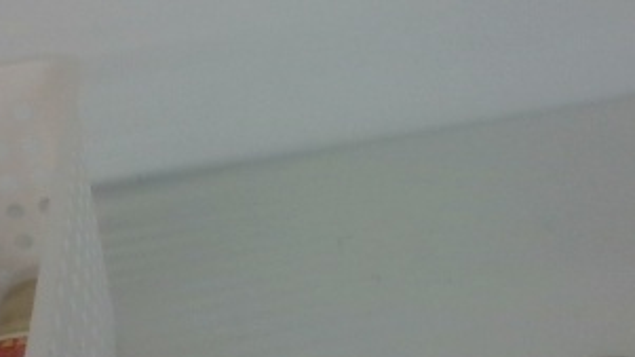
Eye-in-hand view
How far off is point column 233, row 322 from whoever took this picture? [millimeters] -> 502 mm.
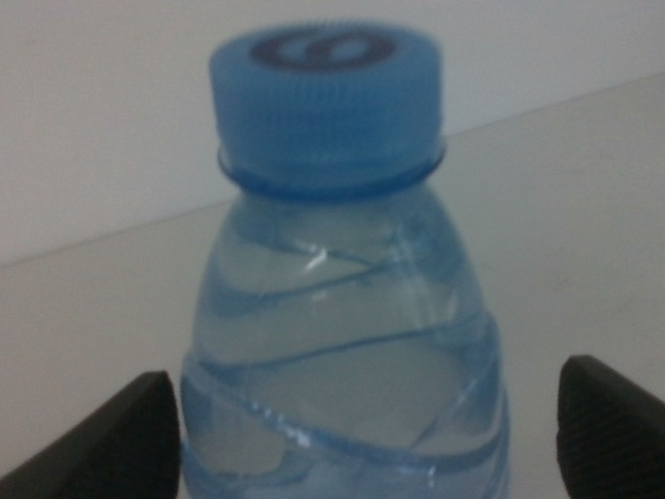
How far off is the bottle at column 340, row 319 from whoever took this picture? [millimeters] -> 313 mm.
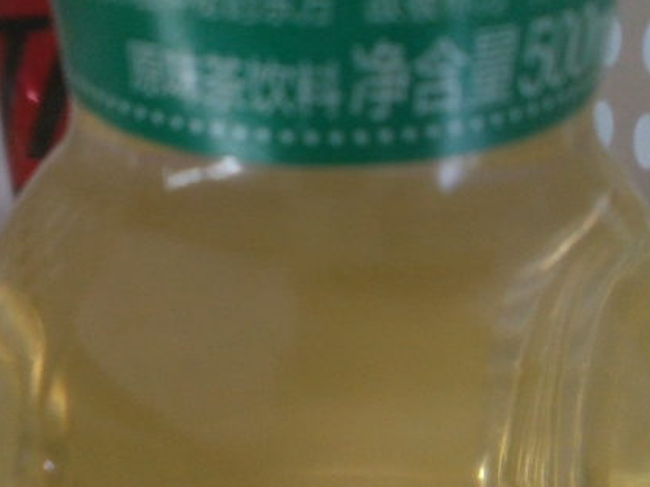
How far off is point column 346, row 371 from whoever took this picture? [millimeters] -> 196 mm.
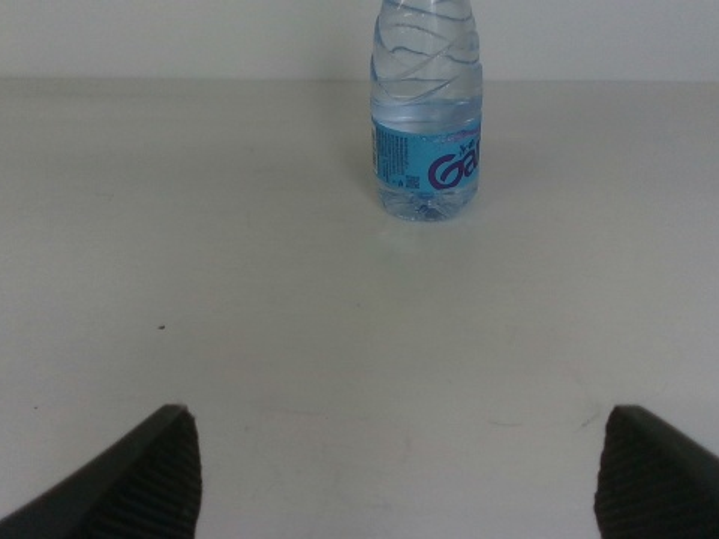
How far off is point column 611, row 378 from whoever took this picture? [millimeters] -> 311 mm.
